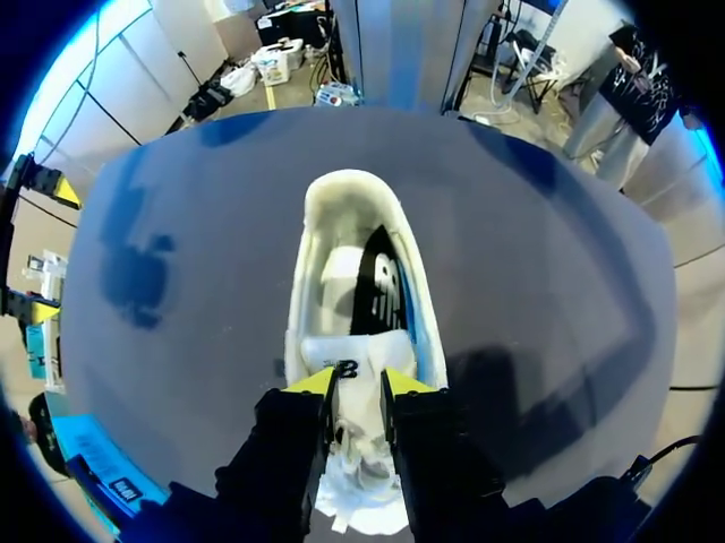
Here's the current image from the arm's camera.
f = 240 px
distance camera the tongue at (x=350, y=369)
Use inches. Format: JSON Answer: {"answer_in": 4.4}
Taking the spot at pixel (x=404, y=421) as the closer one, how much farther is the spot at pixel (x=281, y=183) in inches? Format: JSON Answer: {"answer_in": 6.8}
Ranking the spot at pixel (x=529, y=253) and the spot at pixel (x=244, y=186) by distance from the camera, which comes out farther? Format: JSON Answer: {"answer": "spot at pixel (x=244, y=186)"}
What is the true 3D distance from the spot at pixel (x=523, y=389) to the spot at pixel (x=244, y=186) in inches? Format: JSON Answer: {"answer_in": 15.2}
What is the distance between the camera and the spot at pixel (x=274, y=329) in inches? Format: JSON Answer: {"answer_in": 8.3}
